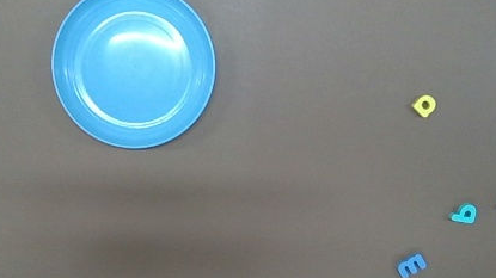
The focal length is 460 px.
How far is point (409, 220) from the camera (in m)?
0.623
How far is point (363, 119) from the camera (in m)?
0.598
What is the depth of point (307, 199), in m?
0.614
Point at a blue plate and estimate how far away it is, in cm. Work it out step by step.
Position in the image: (132, 59)
Edges: (53, 66), (214, 66)
Apparent size = 214 − 53 = 161 px
Real size ≈ 19.4 cm
Distance from the camera = focal length × real size ÷ apparent size = 460 × 19.4 ÷ 161 = 55.4 cm
